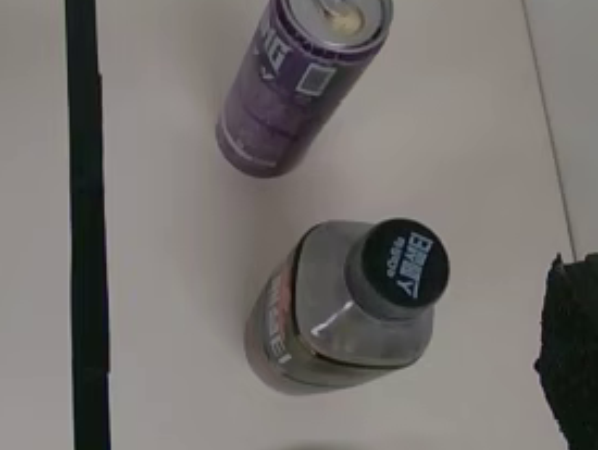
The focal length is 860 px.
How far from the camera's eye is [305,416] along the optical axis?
48.0 centimetres

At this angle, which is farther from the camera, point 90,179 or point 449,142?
point 449,142

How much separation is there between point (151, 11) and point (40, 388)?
0.787ft

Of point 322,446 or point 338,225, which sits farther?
point 322,446

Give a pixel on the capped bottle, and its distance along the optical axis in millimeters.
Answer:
(344,318), 360 millimeters

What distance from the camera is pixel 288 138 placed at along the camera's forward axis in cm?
46.8

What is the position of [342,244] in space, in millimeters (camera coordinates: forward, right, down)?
(373, 19, 8)

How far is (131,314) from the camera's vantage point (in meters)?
0.472

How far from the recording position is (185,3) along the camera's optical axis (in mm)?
545

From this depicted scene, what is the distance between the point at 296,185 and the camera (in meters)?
0.525

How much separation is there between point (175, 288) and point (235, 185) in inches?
2.90

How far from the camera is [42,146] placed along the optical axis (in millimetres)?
489

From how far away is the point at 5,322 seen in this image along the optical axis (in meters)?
0.452

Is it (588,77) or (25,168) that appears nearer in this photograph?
(25,168)

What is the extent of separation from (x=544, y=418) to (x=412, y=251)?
0.230 m

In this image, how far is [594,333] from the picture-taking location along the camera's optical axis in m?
0.096

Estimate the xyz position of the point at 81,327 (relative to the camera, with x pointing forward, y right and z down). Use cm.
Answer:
(46.3, -11.7, 5.5)
